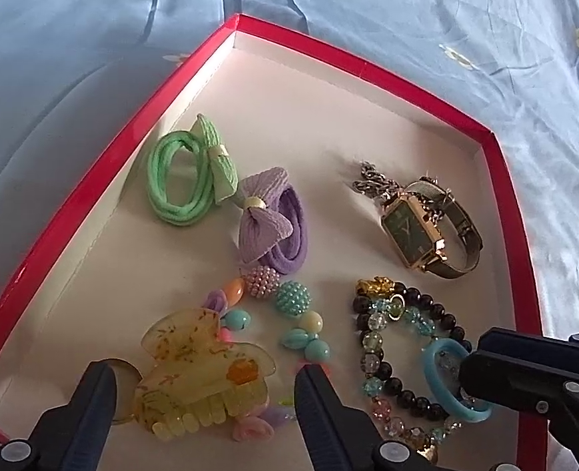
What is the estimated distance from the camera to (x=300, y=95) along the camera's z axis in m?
0.261

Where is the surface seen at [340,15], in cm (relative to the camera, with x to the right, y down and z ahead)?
(6.1, -22.2, 37.4)

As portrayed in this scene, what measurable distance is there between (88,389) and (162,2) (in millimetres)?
357

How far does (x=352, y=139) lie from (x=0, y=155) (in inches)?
7.79

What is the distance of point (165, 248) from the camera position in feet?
0.517

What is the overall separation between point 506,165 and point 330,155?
131 millimetres

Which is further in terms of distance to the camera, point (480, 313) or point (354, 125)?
point (354, 125)

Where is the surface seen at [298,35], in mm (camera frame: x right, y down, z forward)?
(11, -139, 266)

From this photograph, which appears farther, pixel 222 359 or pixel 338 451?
pixel 222 359

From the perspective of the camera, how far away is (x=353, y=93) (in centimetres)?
28.6

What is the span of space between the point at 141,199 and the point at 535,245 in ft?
0.835

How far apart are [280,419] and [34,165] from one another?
0.148 meters

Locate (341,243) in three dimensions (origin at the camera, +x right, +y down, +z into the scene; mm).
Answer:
(24, 4, 192)

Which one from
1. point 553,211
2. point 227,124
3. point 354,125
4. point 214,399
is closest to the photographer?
point 214,399

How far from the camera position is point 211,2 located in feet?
1.132

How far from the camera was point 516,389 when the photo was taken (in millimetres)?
122

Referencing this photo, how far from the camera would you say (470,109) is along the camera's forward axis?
0.318m

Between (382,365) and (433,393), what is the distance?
0.024m

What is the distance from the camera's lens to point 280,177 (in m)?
0.176

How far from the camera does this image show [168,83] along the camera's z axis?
0.600 feet

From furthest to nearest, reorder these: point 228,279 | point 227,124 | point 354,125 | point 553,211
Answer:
point 553,211
point 354,125
point 227,124
point 228,279

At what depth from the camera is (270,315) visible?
15.4cm

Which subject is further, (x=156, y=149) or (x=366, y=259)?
(x=366, y=259)
